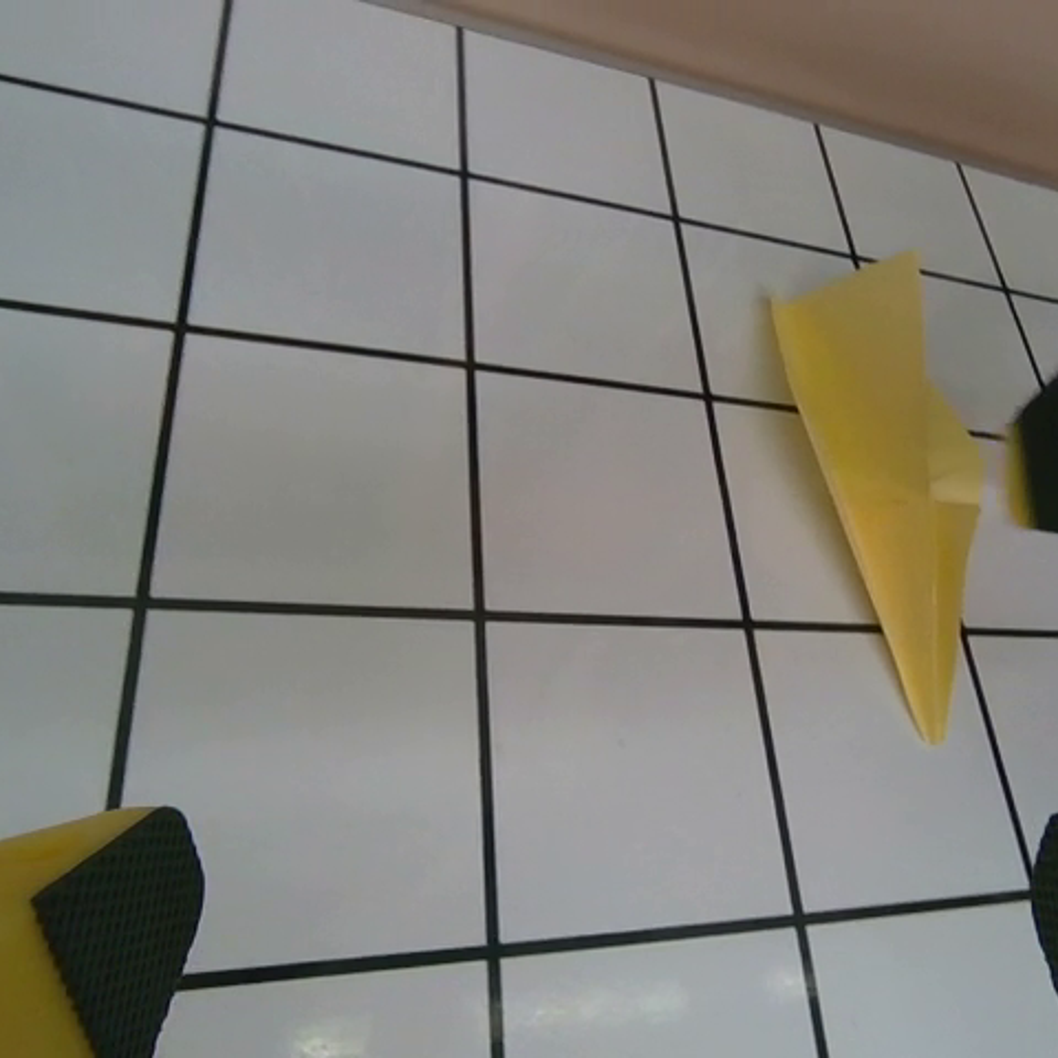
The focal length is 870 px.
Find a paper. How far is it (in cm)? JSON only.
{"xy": [900, 461], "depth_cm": 36.0}
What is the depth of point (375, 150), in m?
0.359
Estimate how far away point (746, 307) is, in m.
0.394
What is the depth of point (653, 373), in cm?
35.8
